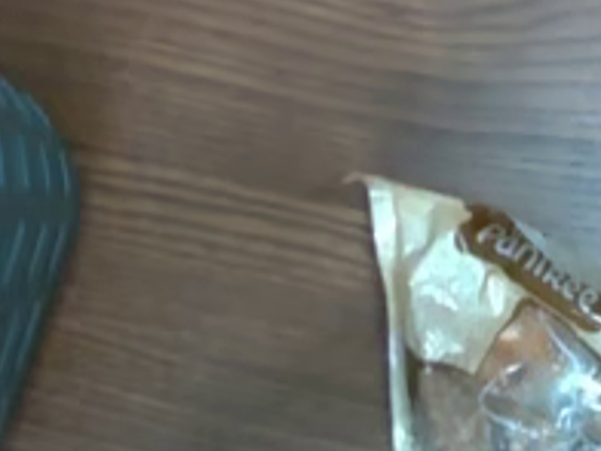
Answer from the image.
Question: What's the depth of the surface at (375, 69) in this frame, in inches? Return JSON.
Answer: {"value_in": 16.9}

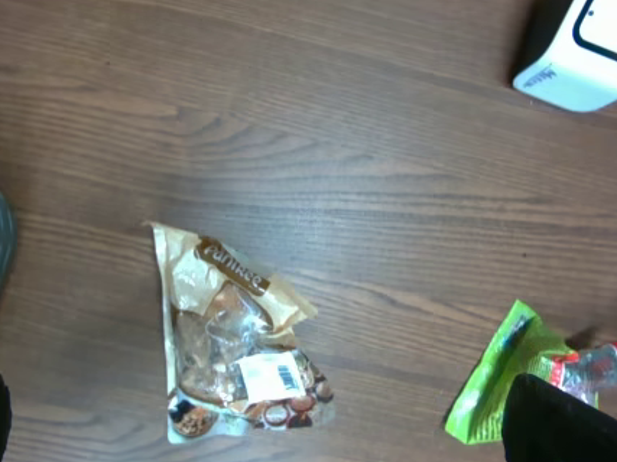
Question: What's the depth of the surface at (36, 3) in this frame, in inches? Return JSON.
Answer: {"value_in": 15.3}

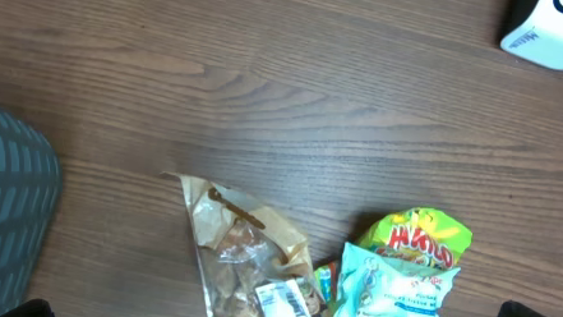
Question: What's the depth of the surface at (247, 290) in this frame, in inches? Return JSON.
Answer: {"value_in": 15.2}

